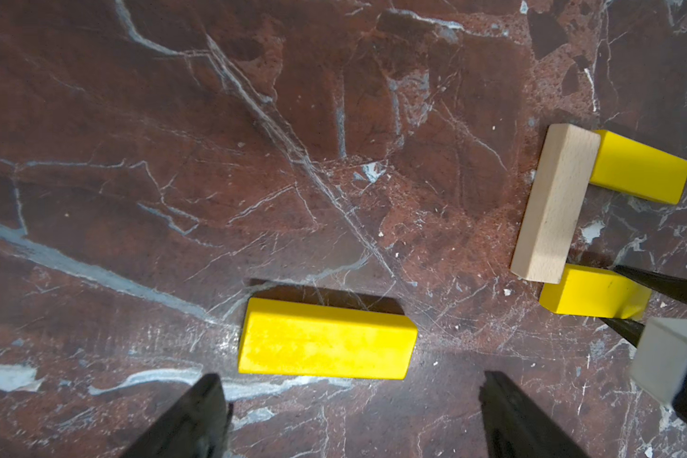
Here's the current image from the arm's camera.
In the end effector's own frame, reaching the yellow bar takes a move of 184 mm to the right, 19 mm up and 132 mm forward.
